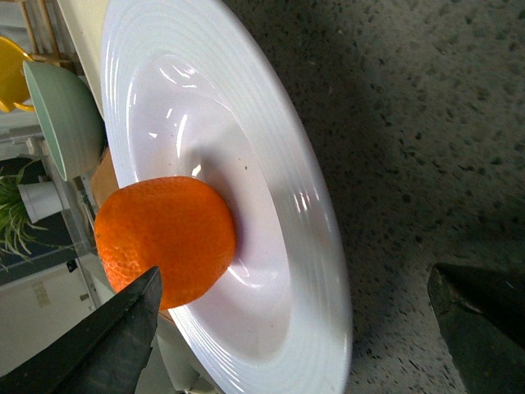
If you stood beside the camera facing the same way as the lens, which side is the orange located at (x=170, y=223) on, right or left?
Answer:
Left.
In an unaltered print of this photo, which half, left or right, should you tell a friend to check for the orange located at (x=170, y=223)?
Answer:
Left.
